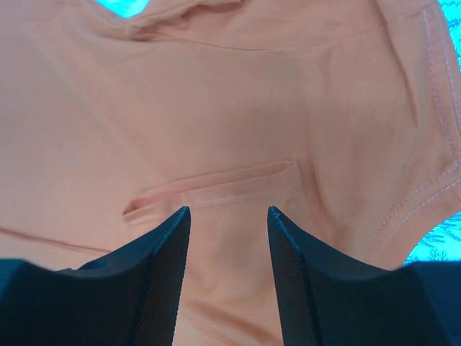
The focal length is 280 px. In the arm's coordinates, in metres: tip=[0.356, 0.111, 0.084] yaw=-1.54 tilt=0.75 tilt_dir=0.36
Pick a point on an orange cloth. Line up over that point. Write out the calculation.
Orange cloth: pixel (227, 108)
Going straight down, the gripper lands at: (256, 186)
Error right in the picture: about -0.021 m
Error up in the picture: about 0.058 m
Picture right, in the arm's axes = (cos(yaw), sin(yaw)) = (cos(-1.54), sin(-1.54)) = (0.031, -1.000)
Picture up, in the arm's axes = (-sin(yaw), cos(yaw)) = (1.000, 0.031)
Move = error right * picture right + error up * picture up = -0.021 * (0.031, -1.000) + 0.058 * (1.000, 0.031) = (0.057, 0.023) m
Target = tip + move = (0.356, 0.111) + (0.057, 0.023) = (0.413, 0.134) m
Distance to move = sqrt(0.057^2 + 0.023^2) = 0.061 m
Lined up before the move (within 0.02 m)? 0.061 >= 0.02, so no
